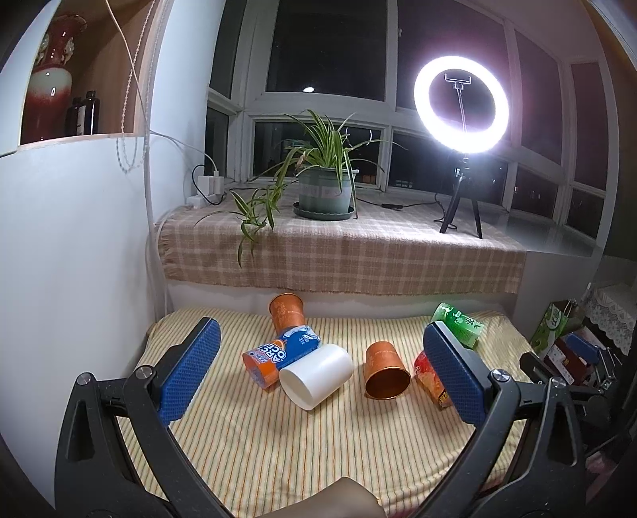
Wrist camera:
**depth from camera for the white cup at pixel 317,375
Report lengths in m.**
Maybe 0.306m.

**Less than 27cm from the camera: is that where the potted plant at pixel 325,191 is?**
no

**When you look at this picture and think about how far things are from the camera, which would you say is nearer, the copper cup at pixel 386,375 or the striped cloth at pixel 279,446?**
It looks like the striped cloth is nearer.

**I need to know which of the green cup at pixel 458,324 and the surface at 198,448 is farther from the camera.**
The more distant is the green cup at pixel 458,324.

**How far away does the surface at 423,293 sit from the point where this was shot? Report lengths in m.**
Close to 0.531m.

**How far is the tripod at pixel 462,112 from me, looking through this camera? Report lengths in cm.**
That's 46.6cm.

